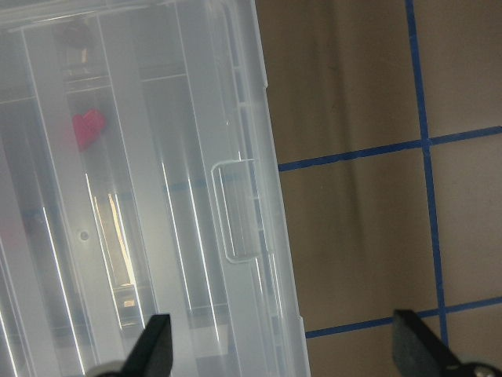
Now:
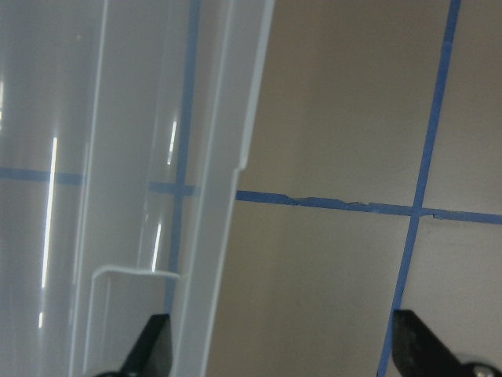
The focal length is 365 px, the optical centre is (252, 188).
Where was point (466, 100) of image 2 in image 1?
out of view
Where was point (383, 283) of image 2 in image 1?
out of view
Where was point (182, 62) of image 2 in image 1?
[410, 54]
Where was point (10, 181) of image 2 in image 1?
[314, 168]
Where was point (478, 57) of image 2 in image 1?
out of view
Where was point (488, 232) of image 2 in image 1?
out of view
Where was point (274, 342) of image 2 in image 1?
out of view
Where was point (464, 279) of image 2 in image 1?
out of view
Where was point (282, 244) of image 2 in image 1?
out of view
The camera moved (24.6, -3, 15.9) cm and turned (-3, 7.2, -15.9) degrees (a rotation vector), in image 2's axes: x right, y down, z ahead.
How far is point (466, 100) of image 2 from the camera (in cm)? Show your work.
Same point in image 1: out of view, so can't triangulate
Depth by eye ≈ 35.3 cm
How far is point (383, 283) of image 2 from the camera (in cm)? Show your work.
Same point in image 1: out of view, so can't triangulate
Depth by eye ≈ 38.5 cm
